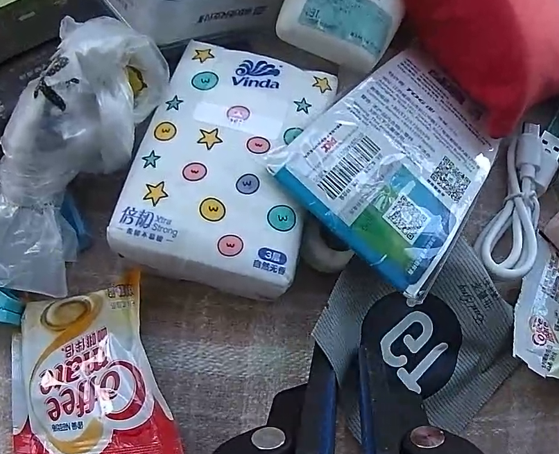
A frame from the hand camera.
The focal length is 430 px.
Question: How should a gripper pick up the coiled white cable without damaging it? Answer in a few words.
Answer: Grip the loop gently, without yanking

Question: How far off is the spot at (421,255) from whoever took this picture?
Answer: 11.8 cm

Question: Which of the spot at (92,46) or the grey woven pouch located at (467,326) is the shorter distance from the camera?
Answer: The spot at (92,46)

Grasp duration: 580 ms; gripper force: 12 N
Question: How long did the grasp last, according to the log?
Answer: 580 ms

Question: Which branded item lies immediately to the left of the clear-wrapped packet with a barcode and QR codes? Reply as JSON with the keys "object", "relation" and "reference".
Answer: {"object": "Vinda tissue pack", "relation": "next to", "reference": "clear-wrapped packet with barcode"}

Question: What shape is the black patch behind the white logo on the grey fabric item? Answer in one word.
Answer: Circle

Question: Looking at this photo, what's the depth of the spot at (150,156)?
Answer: 11.6 cm

